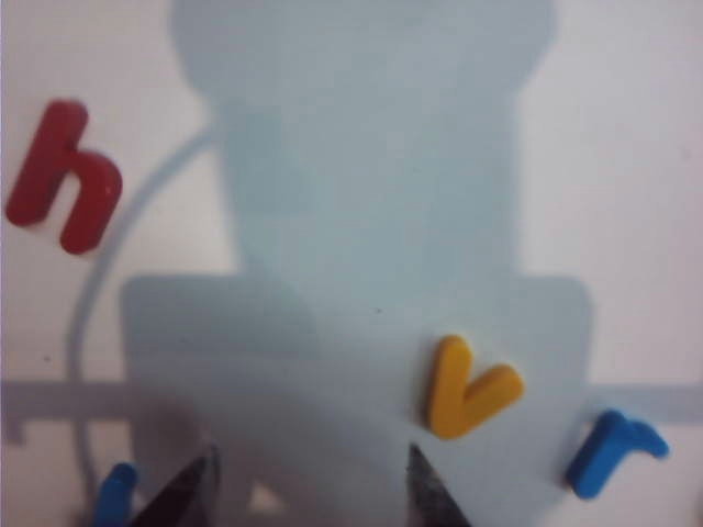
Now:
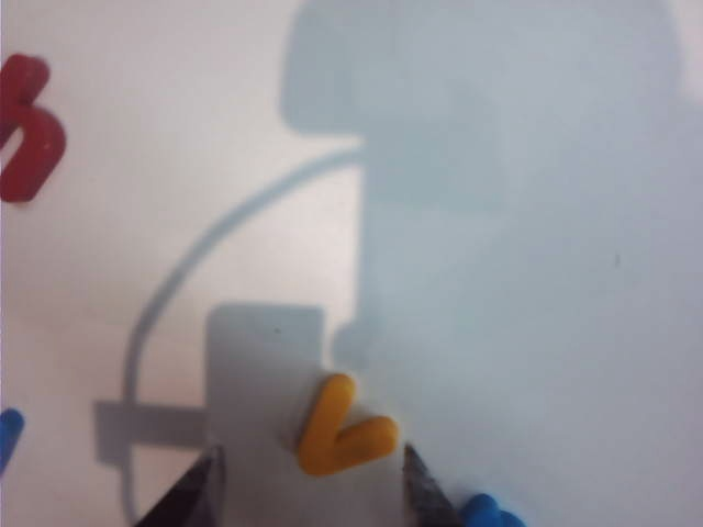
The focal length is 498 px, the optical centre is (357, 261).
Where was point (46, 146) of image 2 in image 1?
[108, 191]
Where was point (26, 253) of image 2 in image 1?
[106, 301]
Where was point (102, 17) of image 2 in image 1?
[132, 42]
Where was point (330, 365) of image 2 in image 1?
[437, 329]
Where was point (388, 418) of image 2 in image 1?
[506, 365]
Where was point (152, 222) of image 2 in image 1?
[230, 237]
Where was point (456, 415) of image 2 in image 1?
[568, 344]
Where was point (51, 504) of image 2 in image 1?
out of view
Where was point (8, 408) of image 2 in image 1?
[120, 463]
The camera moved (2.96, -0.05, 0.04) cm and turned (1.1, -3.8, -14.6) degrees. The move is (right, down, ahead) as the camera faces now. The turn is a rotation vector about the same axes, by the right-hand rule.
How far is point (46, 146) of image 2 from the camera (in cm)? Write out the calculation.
Same point in image 1: (108, 191)
Lens distortion: small
With the camera's turn undone = (108, 191) rotated by (-1.1, 3.8, 14.6) degrees = (172, 148)
Disparity in x = 172 - 46 = 126 px
Pixels from centre = 172 - 357 = -185 px
Depth = (focal length * move right - pixels from centre * move ahead) / disparity = (498 * 2.96 - (-185) * 0.04) / 126 = (1474.08 - (-7.4)) / 126 = 1481.48 / 126 = 11.8 cm
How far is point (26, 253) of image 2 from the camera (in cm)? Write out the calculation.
Same point in image 1: (106, 301)
Lens distortion: small
With the camera's turn undone = (106, 301) rotated by (-1.1, 3.8, 14.6) degrees = (143, 251)
Disparity in x = 143 - 26 = 117 px
Pixels from centre = 143 - 357 = -214 px
Depth = (focal length * move right - pixels from centre * move ahead) / disparity = (498 * 2.96 - (-214) * 0.04) / 117 = (1474.08 - (-8.56)) / 117 = 1482.64 / 117 = 12.7 cm
